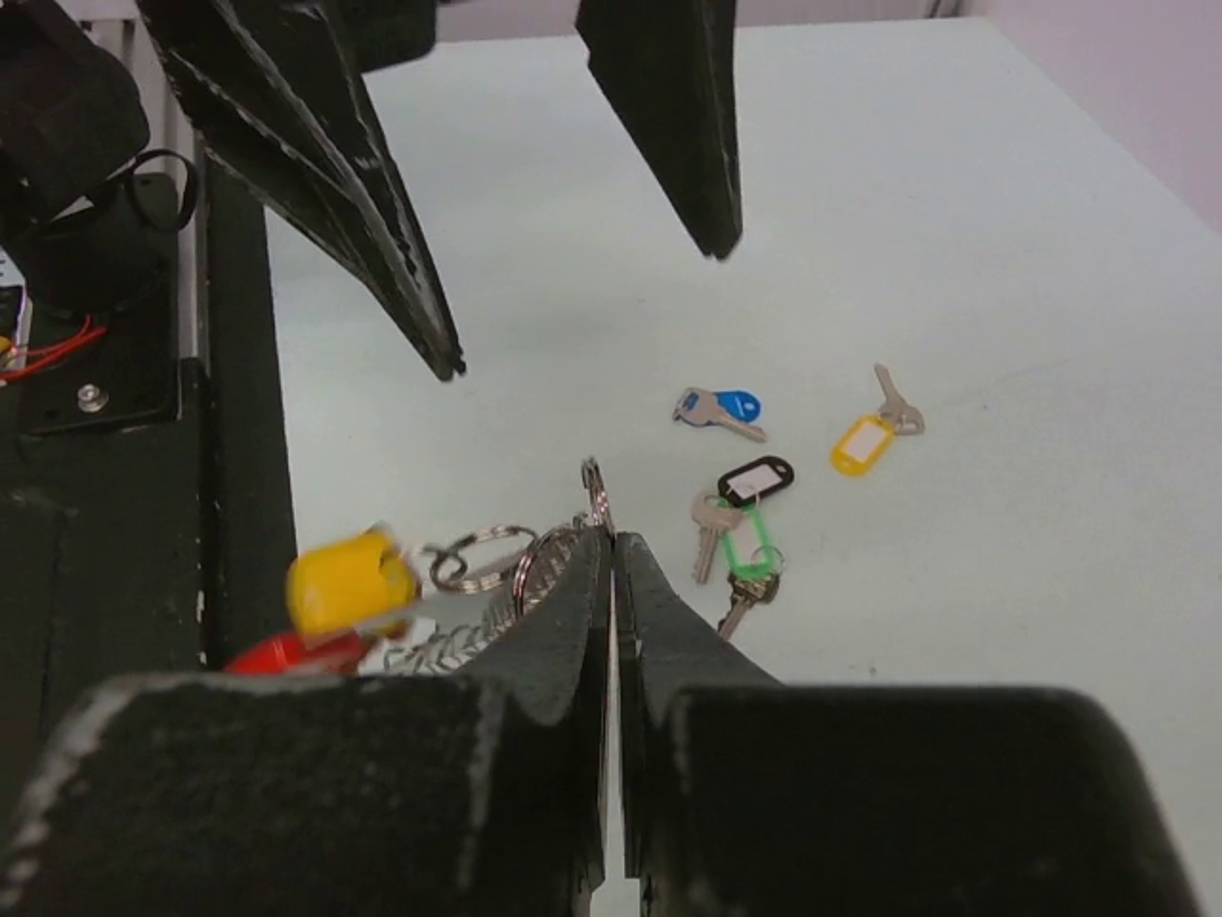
the green tag near [753, 558] width estimate (centimeters) = 2.6
